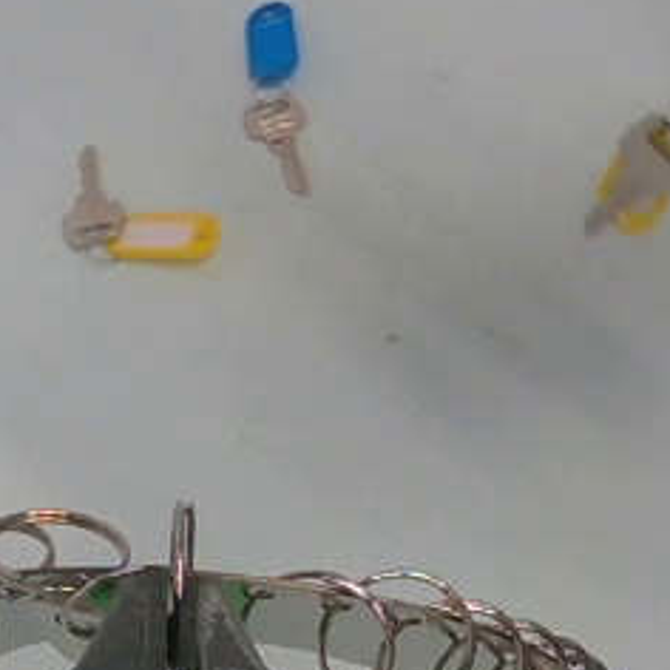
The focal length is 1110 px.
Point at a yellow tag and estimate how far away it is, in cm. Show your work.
Pixel: (146, 231)
Opposite edges: (120, 238), (220, 238)
Size in the image = 220 - 120 = 100 px
True size ≈ 4.1 cm
Distance from the camera = focal length · true size / size in the image = 1110 · 4.1 / 100 = 45.5 cm
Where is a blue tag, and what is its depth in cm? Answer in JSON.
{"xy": [271, 66], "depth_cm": 47.8}
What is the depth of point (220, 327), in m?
0.433
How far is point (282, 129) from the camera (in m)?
0.470
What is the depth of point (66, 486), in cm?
41.1
